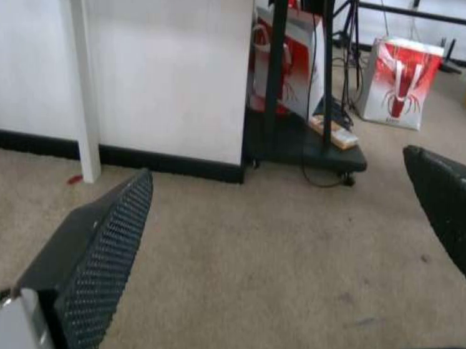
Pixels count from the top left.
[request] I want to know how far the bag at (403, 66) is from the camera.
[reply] ~1.43 m
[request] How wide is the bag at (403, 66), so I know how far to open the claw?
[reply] ~0.30 m
